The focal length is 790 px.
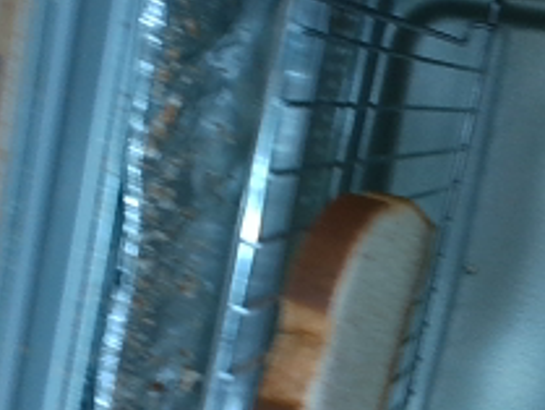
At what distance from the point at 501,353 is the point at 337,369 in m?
0.188

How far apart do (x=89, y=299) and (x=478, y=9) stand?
9.73 inches

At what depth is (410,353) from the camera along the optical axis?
0.411 m

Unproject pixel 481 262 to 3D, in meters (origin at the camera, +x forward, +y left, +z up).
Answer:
(0.402, -0.104, -0.029)

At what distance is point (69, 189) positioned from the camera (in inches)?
8.58

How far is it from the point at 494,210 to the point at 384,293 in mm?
152

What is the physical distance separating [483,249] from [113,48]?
24.9 centimetres

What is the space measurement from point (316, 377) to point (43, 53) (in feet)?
0.382

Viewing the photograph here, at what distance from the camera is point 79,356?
9.04 inches

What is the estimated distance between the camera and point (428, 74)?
15.73 inches

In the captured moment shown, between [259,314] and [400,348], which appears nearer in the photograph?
[259,314]

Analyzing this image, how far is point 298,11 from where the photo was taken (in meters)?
0.192

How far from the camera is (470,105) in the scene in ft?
1.286

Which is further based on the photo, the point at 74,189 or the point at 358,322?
the point at 358,322

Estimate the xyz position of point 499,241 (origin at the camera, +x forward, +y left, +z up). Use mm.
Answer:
(397, -112, -18)

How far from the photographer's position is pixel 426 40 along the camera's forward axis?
1.302 ft

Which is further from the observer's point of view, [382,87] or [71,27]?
[382,87]

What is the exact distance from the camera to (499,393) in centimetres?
40.6

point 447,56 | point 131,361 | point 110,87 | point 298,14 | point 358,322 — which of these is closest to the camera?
point 298,14

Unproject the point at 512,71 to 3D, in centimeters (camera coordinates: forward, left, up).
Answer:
(38.3, -11.5, 6.4)

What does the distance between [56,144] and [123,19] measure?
1.52 inches

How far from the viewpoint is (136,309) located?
0.930 feet

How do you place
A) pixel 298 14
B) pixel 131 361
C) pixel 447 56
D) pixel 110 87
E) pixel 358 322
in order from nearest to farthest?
pixel 298 14 → pixel 110 87 → pixel 358 322 → pixel 131 361 → pixel 447 56
